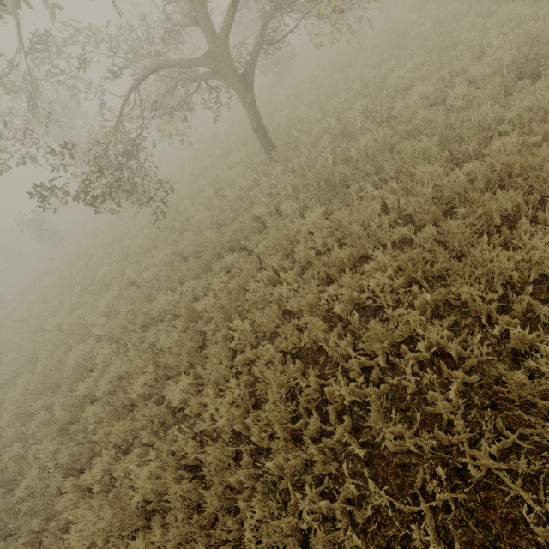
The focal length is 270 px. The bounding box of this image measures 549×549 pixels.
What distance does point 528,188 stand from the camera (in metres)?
4.12

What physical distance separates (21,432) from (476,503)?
32.6ft

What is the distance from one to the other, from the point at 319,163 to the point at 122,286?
24.2 feet

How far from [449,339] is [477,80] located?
5.99m

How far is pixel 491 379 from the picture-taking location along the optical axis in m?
3.01

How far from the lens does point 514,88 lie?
529cm

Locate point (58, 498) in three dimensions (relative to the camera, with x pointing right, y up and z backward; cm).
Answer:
(-373, -388, -474)

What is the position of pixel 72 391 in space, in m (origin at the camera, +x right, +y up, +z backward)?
(-5.12, -2.97, -6.96)

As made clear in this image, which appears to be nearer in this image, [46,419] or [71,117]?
[46,419]

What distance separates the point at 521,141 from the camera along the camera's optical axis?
444cm

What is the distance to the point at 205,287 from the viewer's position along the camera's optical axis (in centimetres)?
645

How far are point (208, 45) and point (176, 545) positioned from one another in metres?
9.70

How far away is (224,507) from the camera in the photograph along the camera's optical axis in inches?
133

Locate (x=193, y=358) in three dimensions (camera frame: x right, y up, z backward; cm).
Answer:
(-158, -163, -536)

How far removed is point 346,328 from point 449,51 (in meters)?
7.40

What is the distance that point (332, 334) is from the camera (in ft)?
13.2

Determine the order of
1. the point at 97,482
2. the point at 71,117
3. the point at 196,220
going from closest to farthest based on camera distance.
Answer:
the point at 97,482 < the point at 196,220 < the point at 71,117

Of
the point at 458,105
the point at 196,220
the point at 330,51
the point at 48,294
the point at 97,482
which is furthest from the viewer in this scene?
the point at 48,294

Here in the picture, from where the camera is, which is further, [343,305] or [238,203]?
[238,203]

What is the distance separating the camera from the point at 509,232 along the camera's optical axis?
3654 mm

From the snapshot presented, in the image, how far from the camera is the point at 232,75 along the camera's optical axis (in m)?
7.30

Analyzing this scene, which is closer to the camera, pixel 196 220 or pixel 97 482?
pixel 97 482

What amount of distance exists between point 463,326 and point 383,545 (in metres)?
2.51
